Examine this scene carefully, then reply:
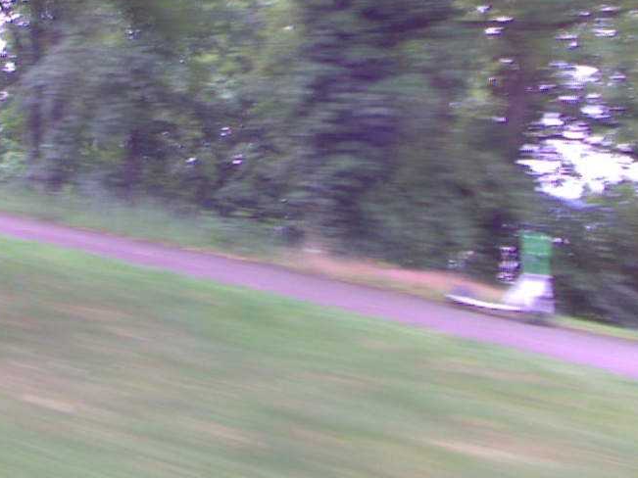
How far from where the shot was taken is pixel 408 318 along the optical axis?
37.5 feet

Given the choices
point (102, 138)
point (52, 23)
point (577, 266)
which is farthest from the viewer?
point (577, 266)

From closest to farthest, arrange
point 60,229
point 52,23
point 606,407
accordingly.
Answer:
point 52,23 < point 606,407 < point 60,229

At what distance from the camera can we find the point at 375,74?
15.3 meters

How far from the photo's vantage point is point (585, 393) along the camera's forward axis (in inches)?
293

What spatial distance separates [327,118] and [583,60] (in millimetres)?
7032

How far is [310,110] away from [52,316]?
28.7 ft

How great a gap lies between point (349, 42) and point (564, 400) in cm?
863

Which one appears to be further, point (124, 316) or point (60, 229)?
point (60, 229)

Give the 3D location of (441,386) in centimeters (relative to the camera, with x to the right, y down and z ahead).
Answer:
(82, 97, 693)

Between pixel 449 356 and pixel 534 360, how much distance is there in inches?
40.3

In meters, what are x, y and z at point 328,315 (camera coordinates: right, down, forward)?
(0.07, 0.73, 9.77)

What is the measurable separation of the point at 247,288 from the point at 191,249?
4.77 metres

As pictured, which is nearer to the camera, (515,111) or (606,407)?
(606,407)

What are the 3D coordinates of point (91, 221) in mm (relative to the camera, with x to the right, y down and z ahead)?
(-4160, -292, 17260)

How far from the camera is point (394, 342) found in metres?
8.65

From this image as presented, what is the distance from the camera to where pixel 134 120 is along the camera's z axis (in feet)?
59.4

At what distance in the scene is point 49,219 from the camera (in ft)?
57.2

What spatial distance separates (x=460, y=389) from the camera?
691cm

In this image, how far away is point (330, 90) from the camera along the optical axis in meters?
14.7

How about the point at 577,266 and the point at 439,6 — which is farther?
the point at 577,266

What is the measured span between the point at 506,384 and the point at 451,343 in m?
1.79

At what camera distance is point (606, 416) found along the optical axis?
660 cm
